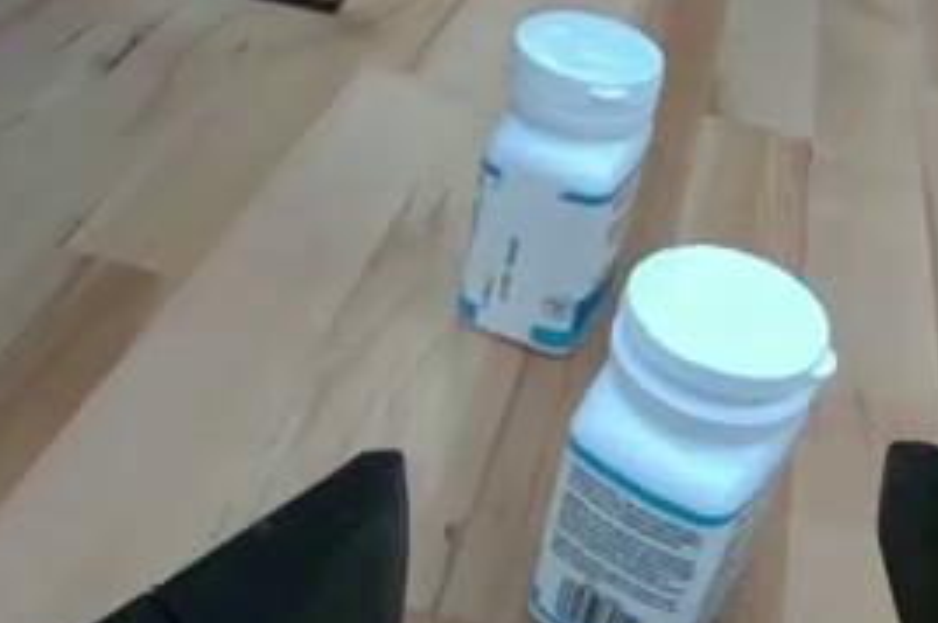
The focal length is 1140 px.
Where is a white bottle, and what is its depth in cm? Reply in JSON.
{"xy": [719, 365], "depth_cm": 19.8}
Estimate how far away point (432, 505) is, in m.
0.271
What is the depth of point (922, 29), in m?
0.567
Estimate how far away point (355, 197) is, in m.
0.368
